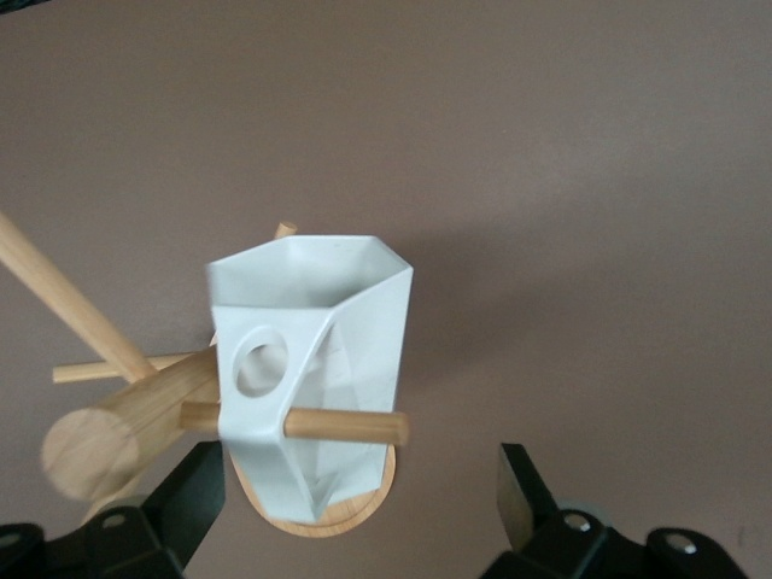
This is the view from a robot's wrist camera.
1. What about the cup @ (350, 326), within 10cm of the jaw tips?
Yes
